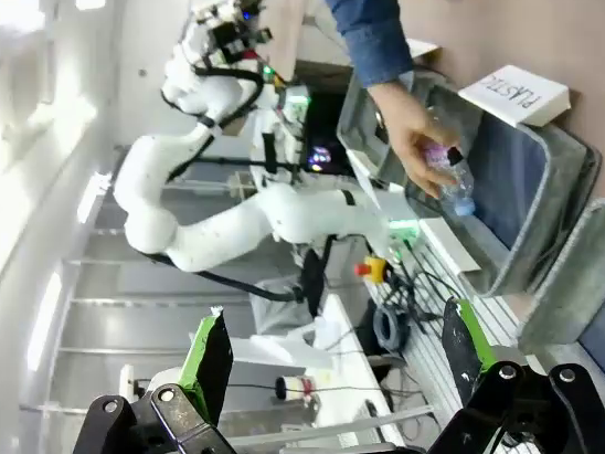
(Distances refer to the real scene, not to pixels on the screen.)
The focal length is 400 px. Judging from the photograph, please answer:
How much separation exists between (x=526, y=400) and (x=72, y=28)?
3993 millimetres

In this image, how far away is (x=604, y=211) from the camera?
0.32m

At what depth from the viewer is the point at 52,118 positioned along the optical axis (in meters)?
2.79

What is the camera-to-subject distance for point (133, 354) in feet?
9.83

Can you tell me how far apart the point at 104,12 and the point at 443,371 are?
15.561ft

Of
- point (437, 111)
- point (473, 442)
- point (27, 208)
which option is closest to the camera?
point (473, 442)

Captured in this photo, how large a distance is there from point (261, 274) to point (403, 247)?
3134 mm

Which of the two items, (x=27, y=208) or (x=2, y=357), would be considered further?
(x=27, y=208)

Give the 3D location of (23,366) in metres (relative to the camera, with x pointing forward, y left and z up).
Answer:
(2.299, 2.014, -0.997)

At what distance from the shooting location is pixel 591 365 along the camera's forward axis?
0.37 meters

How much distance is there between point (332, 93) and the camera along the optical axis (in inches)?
78.54

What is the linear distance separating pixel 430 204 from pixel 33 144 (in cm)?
290.4

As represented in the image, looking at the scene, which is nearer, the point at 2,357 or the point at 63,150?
the point at 2,357

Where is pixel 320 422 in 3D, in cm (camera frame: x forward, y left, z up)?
(136.9, -6.2, -71.9)

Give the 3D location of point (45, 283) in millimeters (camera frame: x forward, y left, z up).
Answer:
(2839, 2113, -463)

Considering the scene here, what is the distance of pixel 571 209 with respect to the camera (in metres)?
0.42

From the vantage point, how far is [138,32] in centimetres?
451.0

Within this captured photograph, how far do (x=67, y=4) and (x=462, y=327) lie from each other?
386.1cm

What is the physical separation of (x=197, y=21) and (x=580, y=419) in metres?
0.92

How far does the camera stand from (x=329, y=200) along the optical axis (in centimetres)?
99.5

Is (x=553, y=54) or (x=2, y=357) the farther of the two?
(x=2, y=357)

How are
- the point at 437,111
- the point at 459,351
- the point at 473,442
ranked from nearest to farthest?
the point at 473,442
the point at 459,351
the point at 437,111

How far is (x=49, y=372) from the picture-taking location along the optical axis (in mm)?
2521
